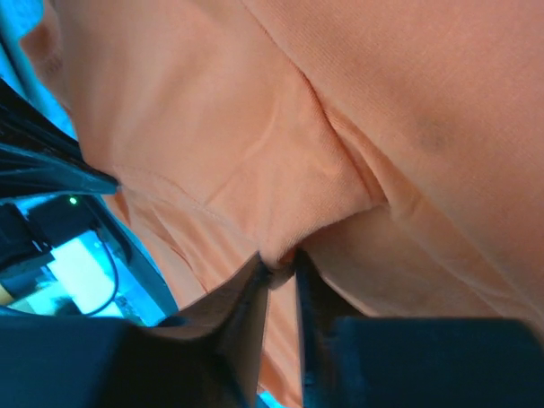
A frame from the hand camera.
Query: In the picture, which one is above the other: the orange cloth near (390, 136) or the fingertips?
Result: the orange cloth near (390, 136)
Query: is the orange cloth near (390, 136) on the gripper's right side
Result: yes
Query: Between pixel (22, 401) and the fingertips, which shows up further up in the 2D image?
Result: the fingertips
